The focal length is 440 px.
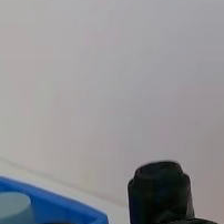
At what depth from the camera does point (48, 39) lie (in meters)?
0.567

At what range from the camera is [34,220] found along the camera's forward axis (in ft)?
1.385

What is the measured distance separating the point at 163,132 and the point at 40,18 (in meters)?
0.214

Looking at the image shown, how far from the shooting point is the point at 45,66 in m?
0.585

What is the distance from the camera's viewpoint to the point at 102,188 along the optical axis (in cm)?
57.9

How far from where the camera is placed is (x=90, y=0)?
0.498 m

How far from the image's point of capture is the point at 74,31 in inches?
20.84

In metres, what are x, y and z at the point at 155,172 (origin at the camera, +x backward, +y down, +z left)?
(-0.273, 0.038, -0.028)

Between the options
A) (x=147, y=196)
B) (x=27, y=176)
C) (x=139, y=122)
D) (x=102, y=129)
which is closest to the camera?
(x=147, y=196)

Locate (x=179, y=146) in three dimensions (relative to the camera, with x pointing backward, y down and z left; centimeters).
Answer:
(-46.6, 3.8, -7.2)

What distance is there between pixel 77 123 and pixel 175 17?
8.38 inches

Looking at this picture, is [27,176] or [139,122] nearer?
[139,122]

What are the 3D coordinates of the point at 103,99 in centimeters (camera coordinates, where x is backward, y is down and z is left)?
(-52.8, -1.4, 0.9)

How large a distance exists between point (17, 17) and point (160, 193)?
0.403 meters

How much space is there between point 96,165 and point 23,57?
174 mm

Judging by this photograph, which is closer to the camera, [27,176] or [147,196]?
[147,196]

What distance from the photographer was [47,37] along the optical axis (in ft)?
1.864

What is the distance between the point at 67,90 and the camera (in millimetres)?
571

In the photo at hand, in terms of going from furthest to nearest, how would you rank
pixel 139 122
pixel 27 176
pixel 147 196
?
pixel 27 176 → pixel 139 122 → pixel 147 196

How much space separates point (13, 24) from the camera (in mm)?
607

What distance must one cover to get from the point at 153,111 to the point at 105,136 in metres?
0.091

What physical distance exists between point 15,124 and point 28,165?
6.5 centimetres
